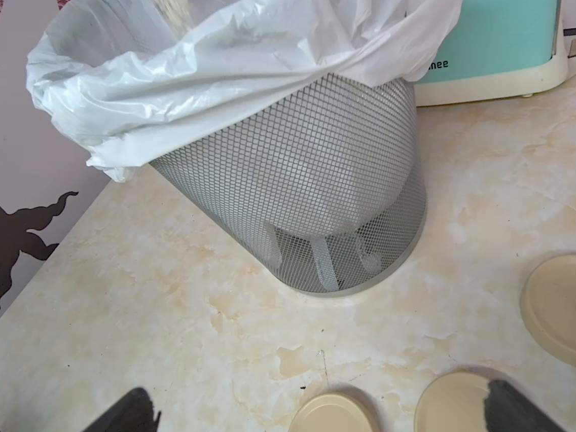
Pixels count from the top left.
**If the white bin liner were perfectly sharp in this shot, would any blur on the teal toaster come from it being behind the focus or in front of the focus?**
Behind the focus

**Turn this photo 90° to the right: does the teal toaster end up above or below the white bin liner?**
Below

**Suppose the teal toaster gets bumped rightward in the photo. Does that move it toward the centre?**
No

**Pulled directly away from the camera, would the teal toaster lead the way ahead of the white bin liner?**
Yes

